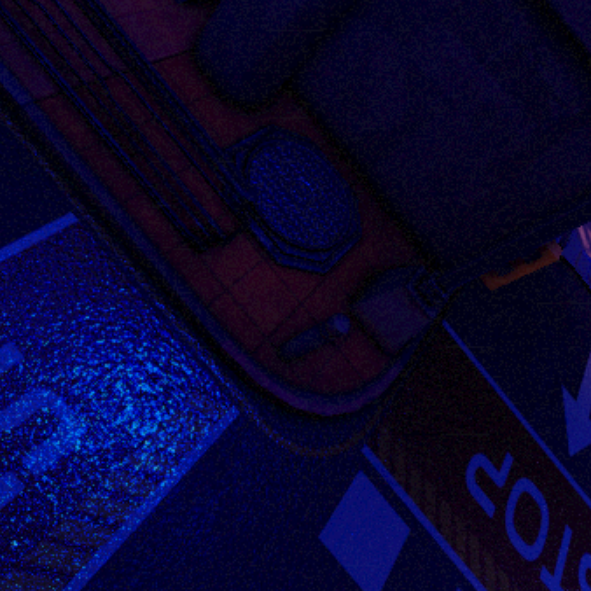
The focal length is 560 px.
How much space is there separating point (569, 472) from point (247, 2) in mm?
8179

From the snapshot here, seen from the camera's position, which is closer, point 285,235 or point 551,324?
point 285,235

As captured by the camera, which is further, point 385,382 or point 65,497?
point 385,382

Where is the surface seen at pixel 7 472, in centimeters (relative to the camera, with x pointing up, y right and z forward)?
(-138, -227, 472)

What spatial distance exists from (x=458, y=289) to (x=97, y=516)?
242 inches

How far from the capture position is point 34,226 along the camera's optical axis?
5497mm

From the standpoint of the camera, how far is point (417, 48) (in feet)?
22.2

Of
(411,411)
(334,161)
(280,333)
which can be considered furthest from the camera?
(334,161)

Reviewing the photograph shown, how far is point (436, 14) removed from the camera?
21.0 feet

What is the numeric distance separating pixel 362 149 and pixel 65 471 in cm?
559

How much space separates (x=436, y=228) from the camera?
809cm

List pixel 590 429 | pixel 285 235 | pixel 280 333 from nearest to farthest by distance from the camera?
pixel 280 333
pixel 285 235
pixel 590 429

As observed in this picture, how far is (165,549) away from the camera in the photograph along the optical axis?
5.17 meters

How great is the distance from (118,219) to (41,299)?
1.09m

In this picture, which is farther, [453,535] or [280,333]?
[453,535]

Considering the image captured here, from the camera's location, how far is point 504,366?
8848 millimetres

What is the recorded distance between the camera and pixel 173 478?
542cm

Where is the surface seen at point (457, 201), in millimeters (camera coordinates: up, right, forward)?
(1334, 2281, 7658)

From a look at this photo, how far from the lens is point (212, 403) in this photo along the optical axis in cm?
589

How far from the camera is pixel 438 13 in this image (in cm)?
638

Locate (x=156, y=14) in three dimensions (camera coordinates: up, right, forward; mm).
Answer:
(3718, -1822, 7125)

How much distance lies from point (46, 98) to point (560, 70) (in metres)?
5.64

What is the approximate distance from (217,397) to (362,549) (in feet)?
7.48
